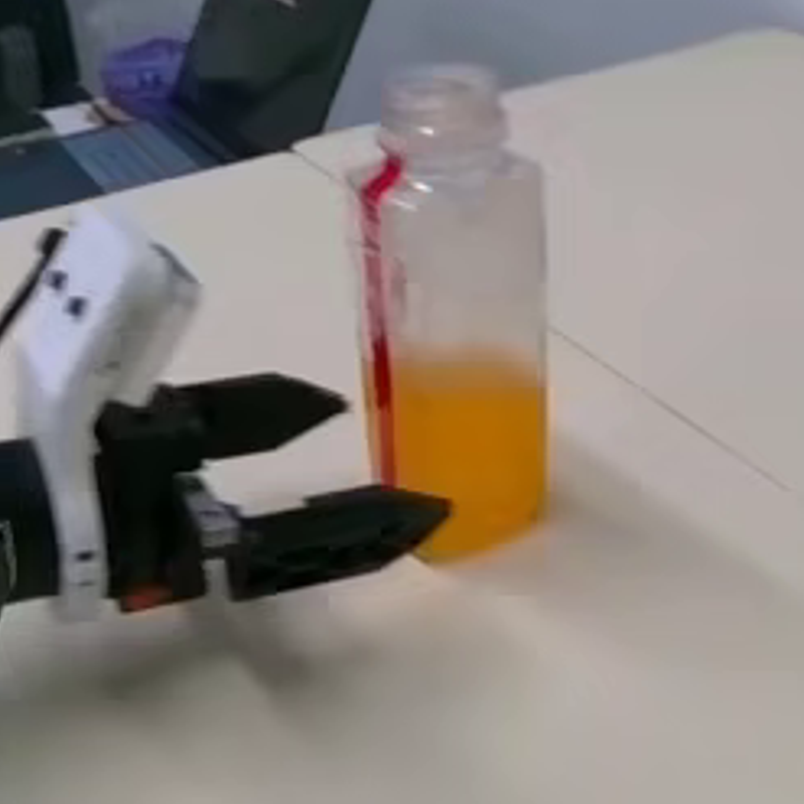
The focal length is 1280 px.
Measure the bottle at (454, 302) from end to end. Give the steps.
Physical size ≈ 15.5 cm
Edge pixels: (441, 70), (468, 551)
Size in the image = sqrt((468 - 441)^2 + (551 - 70)^2) = 482 px
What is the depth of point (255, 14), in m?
1.01
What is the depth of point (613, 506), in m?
0.44
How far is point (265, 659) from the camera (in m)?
0.39
